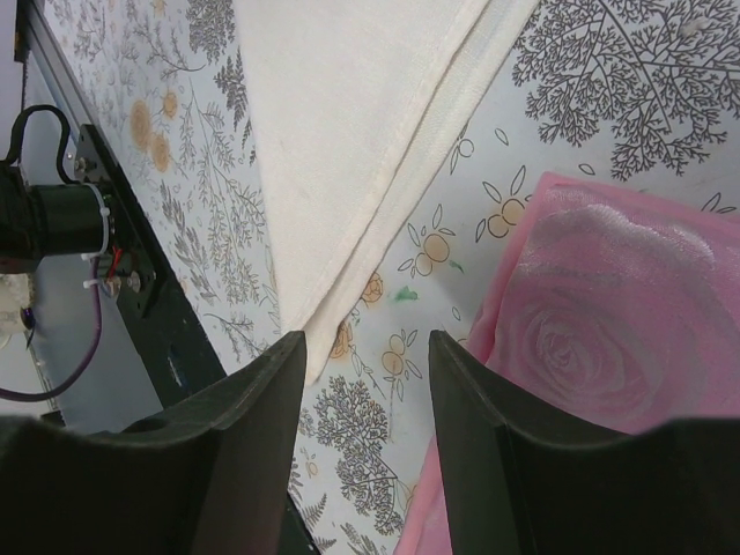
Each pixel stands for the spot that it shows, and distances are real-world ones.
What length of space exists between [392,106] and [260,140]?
98 millimetres

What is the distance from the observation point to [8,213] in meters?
0.34

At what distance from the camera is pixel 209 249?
0.32 metres

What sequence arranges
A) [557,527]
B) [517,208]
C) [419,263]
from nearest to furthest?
[557,527] < [517,208] < [419,263]

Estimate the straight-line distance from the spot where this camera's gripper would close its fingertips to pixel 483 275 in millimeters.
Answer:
58

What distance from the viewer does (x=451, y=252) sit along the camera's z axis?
18.6 centimetres

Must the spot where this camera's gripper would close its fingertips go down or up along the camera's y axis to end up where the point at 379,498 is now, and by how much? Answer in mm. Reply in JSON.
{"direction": "down", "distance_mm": 94}

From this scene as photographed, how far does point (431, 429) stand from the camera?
0.675ft

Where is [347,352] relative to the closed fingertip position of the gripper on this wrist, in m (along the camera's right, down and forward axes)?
(-0.011, 0.017, 0.087)

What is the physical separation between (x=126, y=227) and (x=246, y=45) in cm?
22.2

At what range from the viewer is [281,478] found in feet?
0.37

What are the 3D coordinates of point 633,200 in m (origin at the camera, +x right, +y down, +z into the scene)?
(0.073, -0.023, 0.125)

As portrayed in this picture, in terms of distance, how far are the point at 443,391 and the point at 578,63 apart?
0.11 m

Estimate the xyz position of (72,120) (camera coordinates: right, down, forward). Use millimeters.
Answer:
(-316, -172, 476)

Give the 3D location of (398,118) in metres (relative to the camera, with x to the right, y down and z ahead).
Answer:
(0.012, -0.070, 0.194)

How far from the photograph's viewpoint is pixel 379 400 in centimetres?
22.5

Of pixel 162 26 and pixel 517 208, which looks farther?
pixel 162 26

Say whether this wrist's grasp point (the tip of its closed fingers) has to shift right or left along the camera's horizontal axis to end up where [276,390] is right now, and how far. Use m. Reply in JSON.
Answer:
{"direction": "left", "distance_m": 0.020}

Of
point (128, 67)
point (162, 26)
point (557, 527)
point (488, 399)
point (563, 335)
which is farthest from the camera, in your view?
point (128, 67)

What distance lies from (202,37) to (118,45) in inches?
5.48

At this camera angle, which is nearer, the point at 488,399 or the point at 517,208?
the point at 488,399

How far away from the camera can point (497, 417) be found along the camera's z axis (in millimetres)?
78

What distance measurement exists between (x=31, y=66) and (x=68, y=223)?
12.36 inches

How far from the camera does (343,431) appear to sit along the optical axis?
24.7cm

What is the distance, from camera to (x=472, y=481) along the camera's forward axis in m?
0.09

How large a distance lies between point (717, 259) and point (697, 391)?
0.04 m

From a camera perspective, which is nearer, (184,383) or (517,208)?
(517,208)
